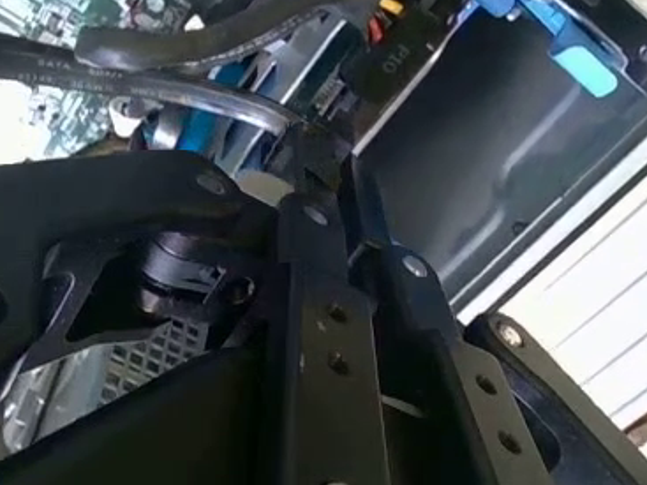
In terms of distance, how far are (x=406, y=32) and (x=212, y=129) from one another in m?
0.08

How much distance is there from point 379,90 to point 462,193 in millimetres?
75

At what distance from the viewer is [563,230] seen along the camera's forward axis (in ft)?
0.57

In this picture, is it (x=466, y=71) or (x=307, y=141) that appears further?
(x=466, y=71)

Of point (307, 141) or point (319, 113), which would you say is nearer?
point (307, 141)

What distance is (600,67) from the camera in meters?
0.15

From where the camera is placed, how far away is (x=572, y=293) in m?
0.41

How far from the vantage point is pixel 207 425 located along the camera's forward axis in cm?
7.5

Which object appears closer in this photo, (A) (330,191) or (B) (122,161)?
(B) (122,161)

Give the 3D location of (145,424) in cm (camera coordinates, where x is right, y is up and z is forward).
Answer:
(-1.8, -1.9, 7.2)

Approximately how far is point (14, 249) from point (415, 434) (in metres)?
0.05

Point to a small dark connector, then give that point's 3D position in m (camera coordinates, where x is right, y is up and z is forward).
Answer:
[321, 149], at (0.000, 0.019, 0.143)

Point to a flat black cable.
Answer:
(53,55)

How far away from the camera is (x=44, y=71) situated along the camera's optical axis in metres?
0.14

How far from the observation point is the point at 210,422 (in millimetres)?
76

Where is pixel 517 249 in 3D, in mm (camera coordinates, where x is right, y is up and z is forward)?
(50, -2, 181)

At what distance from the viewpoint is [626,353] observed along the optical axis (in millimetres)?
443

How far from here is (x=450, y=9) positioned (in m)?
0.15
